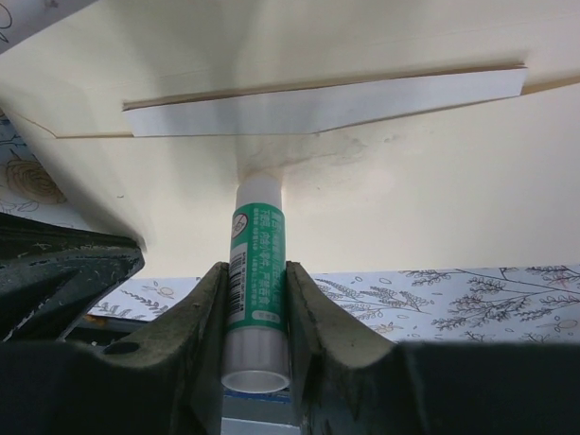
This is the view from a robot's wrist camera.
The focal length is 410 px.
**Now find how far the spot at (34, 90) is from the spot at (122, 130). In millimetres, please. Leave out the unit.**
32

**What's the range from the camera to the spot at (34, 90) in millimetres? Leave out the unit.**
137

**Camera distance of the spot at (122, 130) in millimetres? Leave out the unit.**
148

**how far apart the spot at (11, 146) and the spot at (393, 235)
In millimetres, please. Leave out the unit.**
164

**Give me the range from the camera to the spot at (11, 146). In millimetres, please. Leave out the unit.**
156

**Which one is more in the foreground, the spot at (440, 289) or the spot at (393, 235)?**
spot at (393, 235)

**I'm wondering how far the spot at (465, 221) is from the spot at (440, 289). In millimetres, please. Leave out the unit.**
51

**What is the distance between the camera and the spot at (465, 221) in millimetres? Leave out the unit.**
176

